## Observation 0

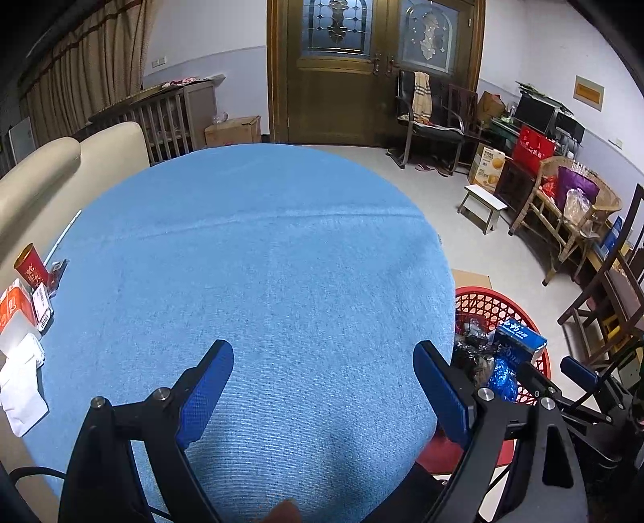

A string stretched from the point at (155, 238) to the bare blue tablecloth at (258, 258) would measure 0.18 metres.
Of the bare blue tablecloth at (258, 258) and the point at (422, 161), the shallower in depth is the bare blue tablecloth at (258, 258).
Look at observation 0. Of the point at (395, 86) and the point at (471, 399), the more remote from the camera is the point at (395, 86).
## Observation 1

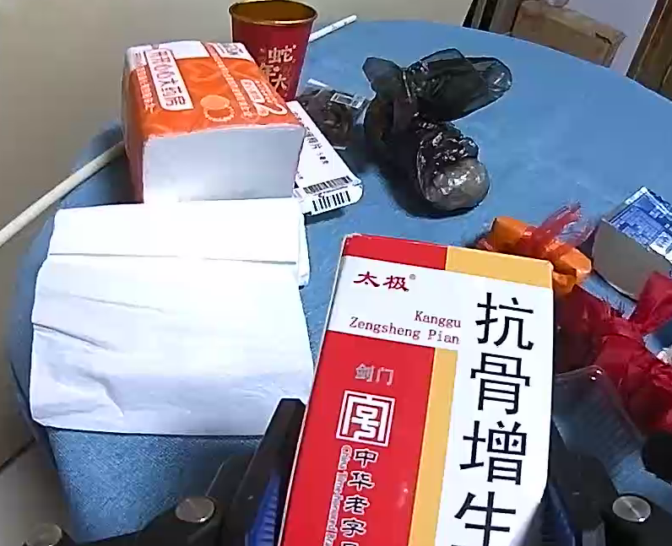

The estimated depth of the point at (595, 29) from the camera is 1.94 metres.
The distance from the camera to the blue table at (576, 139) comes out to 0.47 metres.
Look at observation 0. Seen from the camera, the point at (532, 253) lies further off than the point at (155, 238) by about 1.02 metres.
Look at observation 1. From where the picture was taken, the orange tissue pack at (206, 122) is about 0.25 metres away.
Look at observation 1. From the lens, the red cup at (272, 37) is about 0.37 metres away.
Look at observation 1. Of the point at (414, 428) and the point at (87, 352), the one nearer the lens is the point at (414, 428).
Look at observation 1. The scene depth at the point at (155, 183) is 0.26 metres.
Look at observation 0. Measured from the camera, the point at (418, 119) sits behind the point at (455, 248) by 0.57 metres.
